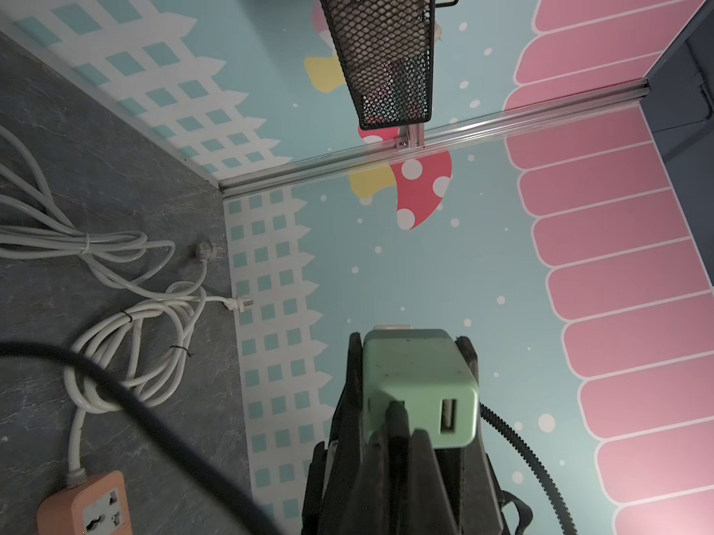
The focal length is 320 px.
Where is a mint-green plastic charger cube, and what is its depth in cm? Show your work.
Location: (418, 387)
Edge pixels: (363, 387), (478, 390)
Span in the image = sqrt((478 - 363)^2 + (390 - 387)^2) = 115 px
Actual span ≈ 4.1 cm
Depth = focal length * actual span / span in the image = 320 * 4.1 / 115 = 11.4 cm
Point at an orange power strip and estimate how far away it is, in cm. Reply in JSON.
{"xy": [87, 519], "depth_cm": 27.4}
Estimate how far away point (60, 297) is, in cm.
31.7
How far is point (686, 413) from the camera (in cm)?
57.2
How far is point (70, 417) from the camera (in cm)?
30.3
